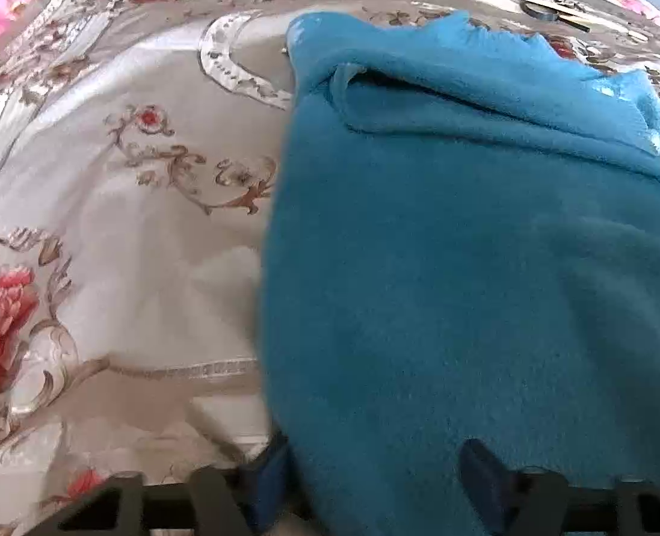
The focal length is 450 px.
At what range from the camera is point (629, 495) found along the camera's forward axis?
0.069 m

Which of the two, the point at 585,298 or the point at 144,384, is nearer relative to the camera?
the point at 144,384

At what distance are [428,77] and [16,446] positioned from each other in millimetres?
332

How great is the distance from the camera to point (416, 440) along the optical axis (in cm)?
16.5

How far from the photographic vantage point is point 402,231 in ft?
0.783

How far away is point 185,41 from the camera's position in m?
0.390

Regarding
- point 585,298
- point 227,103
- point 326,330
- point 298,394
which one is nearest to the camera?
point 298,394

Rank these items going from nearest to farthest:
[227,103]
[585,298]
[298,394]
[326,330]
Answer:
[298,394] < [326,330] < [585,298] < [227,103]

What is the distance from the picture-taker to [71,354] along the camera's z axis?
0.195 m

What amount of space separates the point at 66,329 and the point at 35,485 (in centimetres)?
8.2

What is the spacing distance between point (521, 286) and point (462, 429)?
94 millimetres

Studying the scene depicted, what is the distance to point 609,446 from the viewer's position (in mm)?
168

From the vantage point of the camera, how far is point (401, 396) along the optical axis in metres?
0.178

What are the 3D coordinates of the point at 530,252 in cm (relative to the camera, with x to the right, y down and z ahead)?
(11.5, -1.1, 24.2)

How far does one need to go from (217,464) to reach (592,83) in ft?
1.645

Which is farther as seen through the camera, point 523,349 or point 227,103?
point 227,103

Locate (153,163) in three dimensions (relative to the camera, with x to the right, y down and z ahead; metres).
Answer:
(-0.118, -0.072, 0.277)

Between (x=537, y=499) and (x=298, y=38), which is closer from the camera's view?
(x=537, y=499)

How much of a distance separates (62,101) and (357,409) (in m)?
0.371

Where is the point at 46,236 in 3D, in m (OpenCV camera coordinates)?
(-0.181, -0.028, 0.244)

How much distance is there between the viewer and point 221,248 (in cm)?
23.8

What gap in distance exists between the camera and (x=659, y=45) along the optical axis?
1.947ft

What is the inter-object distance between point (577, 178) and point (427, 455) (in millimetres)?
249
